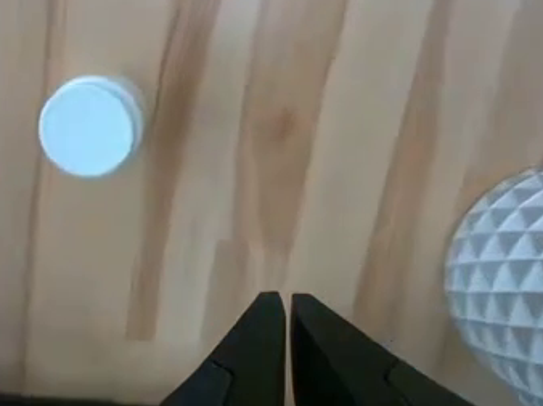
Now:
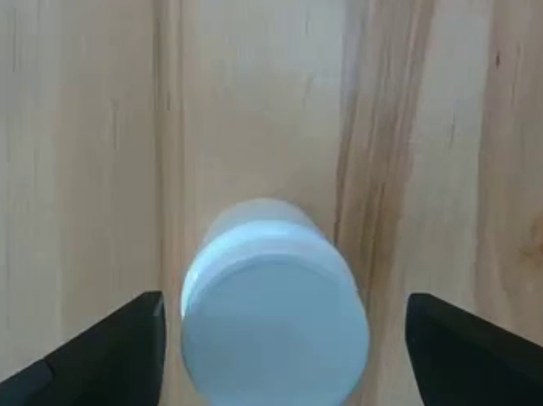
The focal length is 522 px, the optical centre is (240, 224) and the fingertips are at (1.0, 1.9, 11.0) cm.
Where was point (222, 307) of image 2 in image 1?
[59, 114]
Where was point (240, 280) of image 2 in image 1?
[70, 101]
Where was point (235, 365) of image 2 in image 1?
[62, 141]
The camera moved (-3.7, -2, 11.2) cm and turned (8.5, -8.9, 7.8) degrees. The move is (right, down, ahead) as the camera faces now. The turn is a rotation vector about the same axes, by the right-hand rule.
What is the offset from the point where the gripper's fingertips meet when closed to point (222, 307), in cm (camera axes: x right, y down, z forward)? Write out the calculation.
Same point in image 1: (59, 114)
Lens distortion: small
With the camera's turn undone = (59, 114) rotated by (-8.5, 8.9, -7.8) degrees = (141, 214)
Parallax in y = 214 - 307 = -93 px
Pixels from centre = 214 - 224 = -10 px
Depth = (focal length · move down - pixels from centre · move ahead) / parallax = (522 · (-2) - (-10) · 11.2) / (-93) = (-1044 - (-112)) / (-93) = -932 / (-93) = 10.0 cm
Right of the camera = (x - centre x) · depth / focal length = (222 - 240) · 10.0 / 522 = -0.3 cm
Down from the camera = (y - centre y) · depth / focal length = (307 - 224) · 10.0 / 522 = 1.6 cm
Offset = (right, down, depth) - fingertips = (-0.3, 1.6, 10.0) - (1.0, 1.9, 11.0) = (-1.3, -0.3, -1.0) cm
Would the fingertips close on that exact spot? yes
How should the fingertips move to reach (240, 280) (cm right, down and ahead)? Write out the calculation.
Same point in image 1: (70, 101)
Lens distortion: small
With the camera's turn undone = (70, 101) rotated by (-8.5, 8.9, -7.8) degrees = (149, 201)
Parallax in x = 149 - 240 = -91 px
Pixels from centre = 149 - 240 = -91 px
Depth = (focal length · move right - pixels from centre · move ahead) / parallax = (522 · (-3.7) - (-91) · 11.2) / (-91) = (-1931.4 - (-1019.2)) / (-91) = -912.2 / (-91) = 10.0 cm
Right of the camera = (x - centre x) · depth / focal length = (240 - 240) · 10.0 / 522 = 0.0 cm
Down from the camera = (y - centre y) · depth / focal length = (280 - 224) · 10.0 / 522 = 1.1 cm
Offset = (right, down, depth) - fingertips = (0.0, 1.1, 10.0) - (1.0, 1.9, 11.0) = (-1.0, -0.8, -1.0) cm
Would the fingertips close on that exact spot? maybe
